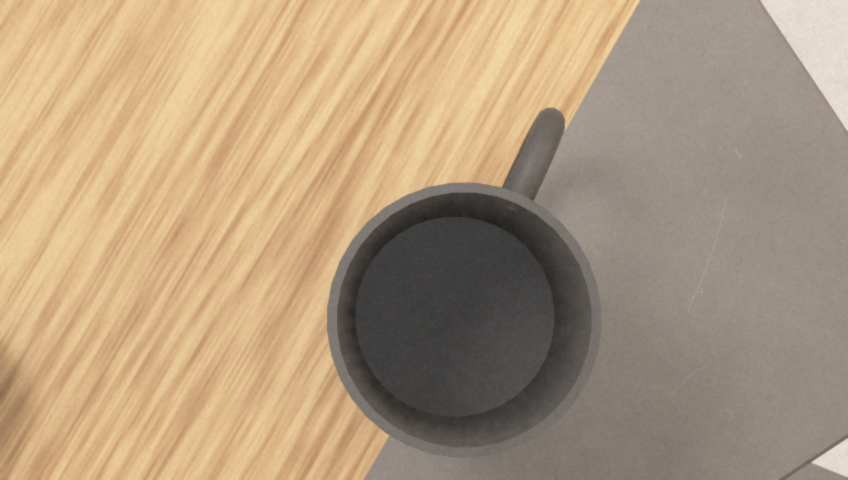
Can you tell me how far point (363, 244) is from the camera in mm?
377

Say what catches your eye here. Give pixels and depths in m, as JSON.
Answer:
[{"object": "mug", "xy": [467, 311], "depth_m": 0.471}]

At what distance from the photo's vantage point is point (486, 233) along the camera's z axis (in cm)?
47.3

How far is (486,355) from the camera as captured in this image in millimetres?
470

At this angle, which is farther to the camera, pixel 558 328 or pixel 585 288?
pixel 558 328

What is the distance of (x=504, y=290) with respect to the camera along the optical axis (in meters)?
0.472

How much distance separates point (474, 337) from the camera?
471 mm

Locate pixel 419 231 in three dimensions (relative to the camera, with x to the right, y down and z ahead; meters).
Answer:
(-0.002, -0.003, 0.473)

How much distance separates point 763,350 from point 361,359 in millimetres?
156

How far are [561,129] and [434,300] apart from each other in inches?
4.11

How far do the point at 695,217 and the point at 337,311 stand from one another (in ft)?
0.566

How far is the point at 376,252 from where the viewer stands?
1.510 ft

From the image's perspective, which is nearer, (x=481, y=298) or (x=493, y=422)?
(x=493, y=422)

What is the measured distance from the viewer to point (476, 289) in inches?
18.56

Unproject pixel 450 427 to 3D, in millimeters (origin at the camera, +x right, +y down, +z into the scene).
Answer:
(9, 65, 426)

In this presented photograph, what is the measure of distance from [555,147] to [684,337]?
12.4cm

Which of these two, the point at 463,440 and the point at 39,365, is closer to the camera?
the point at 463,440

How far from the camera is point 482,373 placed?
0.470 meters
